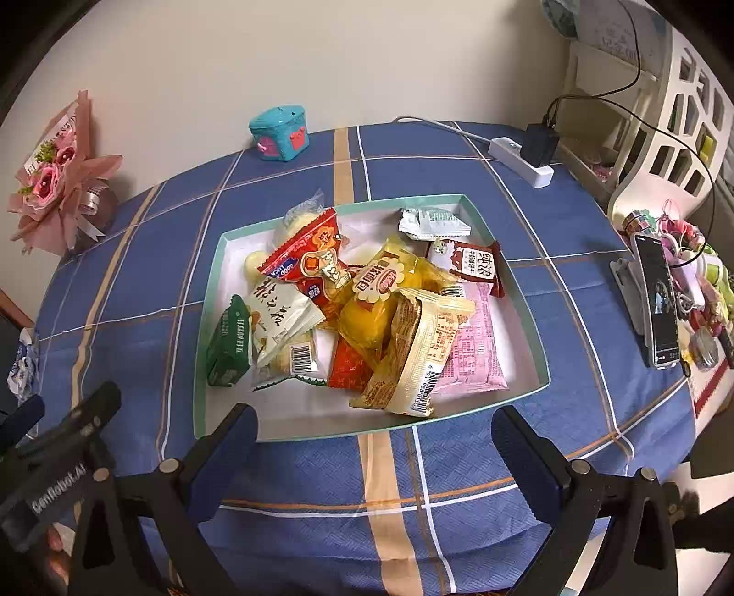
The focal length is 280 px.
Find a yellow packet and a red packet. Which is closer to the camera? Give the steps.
Yellow packet: at (426, 319), depth ~ 17.3 cm
Red packet: at (470, 262), depth ~ 24.7 cm
Comparison: 17.3 < 24.7
Closer: yellow packet
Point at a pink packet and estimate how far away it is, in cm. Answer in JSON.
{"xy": [472, 369], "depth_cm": 19.6}
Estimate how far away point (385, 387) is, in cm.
18.3
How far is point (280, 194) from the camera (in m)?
0.36
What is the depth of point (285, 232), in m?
0.25
